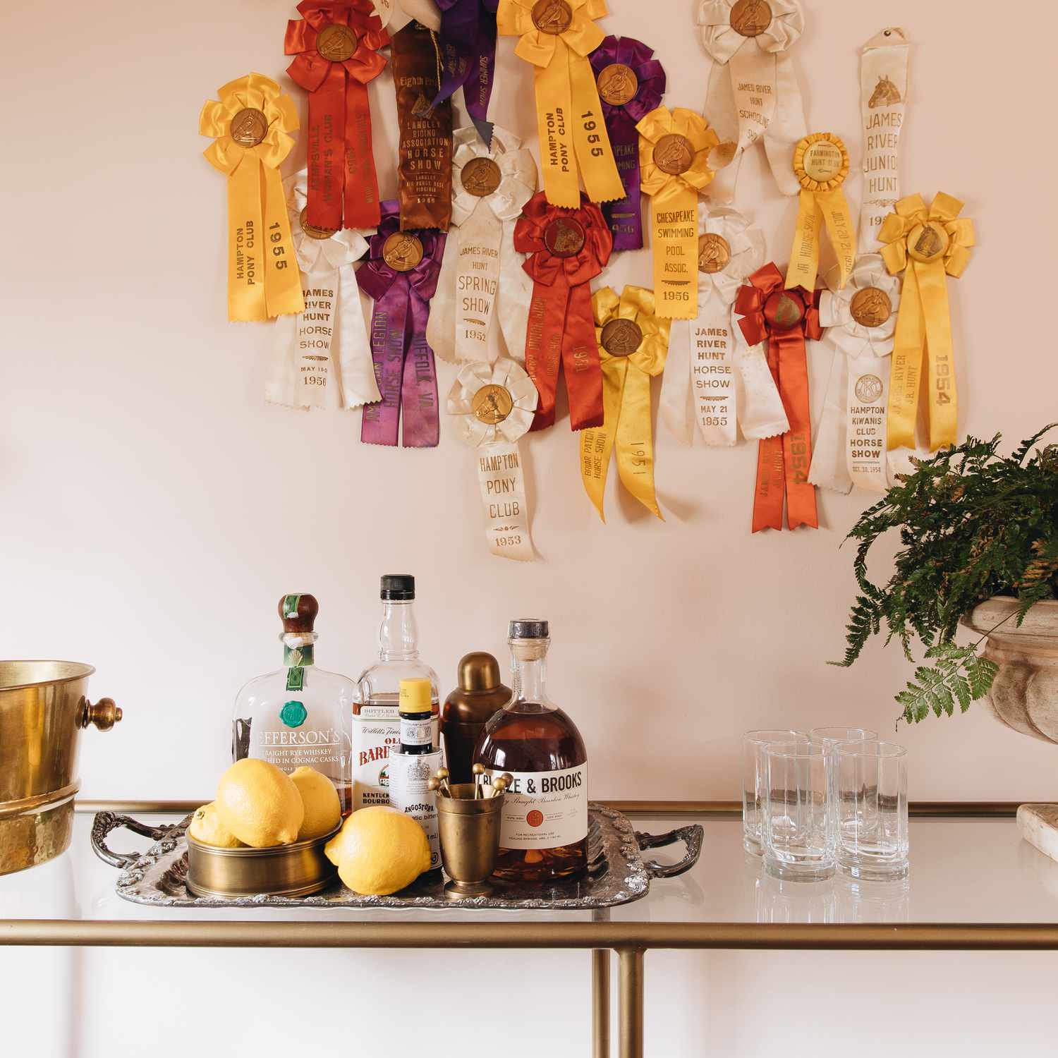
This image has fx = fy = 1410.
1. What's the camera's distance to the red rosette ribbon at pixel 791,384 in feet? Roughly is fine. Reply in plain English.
The camera sees the red rosette ribbon at pixel 791,384 at a depth of 5 ft.
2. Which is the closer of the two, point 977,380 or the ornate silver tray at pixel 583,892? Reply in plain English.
Checking point 977,380 against the ornate silver tray at pixel 583,892, the one with less depth is the ornate silver tray at pixel 583,892.
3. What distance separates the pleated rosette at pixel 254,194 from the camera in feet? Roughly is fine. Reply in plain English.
The pleated rosette at pixel 254,194 has a depth from the camera of 5 ft.
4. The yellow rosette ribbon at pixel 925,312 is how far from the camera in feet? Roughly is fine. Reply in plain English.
The camera sees the yellow rosette ribbon at pixel 925,312 at a depth of 5 ft.
